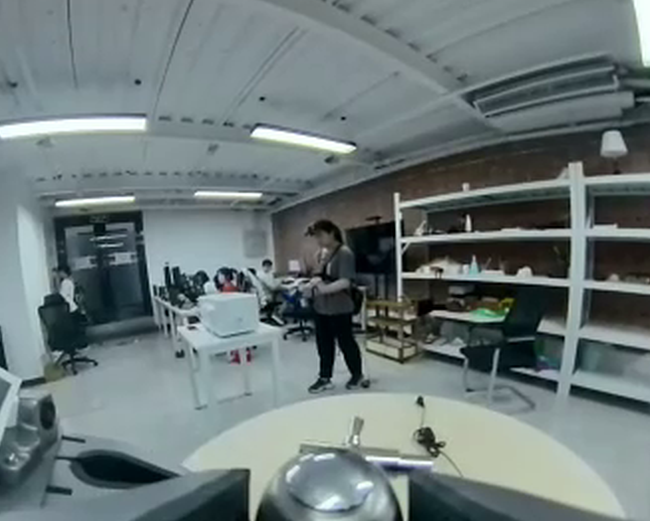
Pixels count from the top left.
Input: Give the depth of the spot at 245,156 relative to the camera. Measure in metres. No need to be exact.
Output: Around 4.2 m.
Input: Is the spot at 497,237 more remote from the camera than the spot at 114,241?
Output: No.
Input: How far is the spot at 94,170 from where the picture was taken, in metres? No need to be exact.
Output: Around 3.7 m.
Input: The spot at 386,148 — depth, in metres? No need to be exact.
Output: Around 4.2 m.
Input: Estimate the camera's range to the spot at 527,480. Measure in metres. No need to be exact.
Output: Around 0.4 m.
